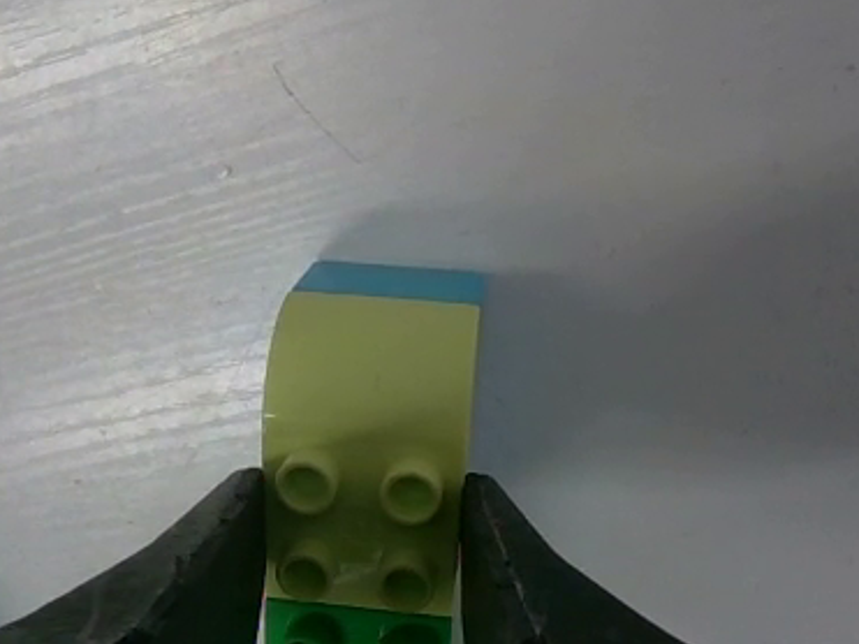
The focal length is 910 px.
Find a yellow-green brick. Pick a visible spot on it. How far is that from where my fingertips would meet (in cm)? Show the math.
Where the fingertips would meet: pixel (362, 497), depth ~ 14.9 cm
Yellow-green brick: pixel (369, 383), depth ~ 14.0 cm
Ahead = object depth - fingertip depth = 14.0 - 14.9 = -0.9 cm
Right of the fingertips ~ 0.1 cm
Down from the fingertips ~ -1.9 cm
Distance = sqrt(ahead**2 + right**2 + down**2) = sqrt((-0.9)**2 + 0.1**2 + (-1.9)**2) = 2.1 cm
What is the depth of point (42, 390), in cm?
18.3
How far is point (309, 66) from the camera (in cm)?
15.4
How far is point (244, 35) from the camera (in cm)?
15.4
